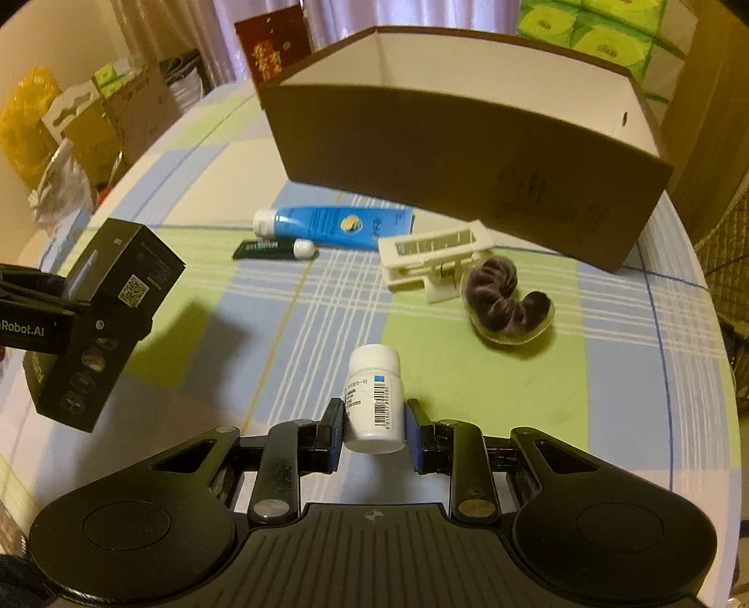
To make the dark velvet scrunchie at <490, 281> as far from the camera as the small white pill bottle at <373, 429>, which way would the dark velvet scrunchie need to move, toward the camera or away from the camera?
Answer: toward the camera
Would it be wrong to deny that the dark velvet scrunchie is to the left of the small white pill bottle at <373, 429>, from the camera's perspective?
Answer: no
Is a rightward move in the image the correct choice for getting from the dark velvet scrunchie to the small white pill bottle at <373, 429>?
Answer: no
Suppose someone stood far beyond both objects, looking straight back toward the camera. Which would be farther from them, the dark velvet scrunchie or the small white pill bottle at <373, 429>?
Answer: the small white pill bottle
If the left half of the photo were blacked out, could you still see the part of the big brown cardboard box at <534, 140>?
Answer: yes
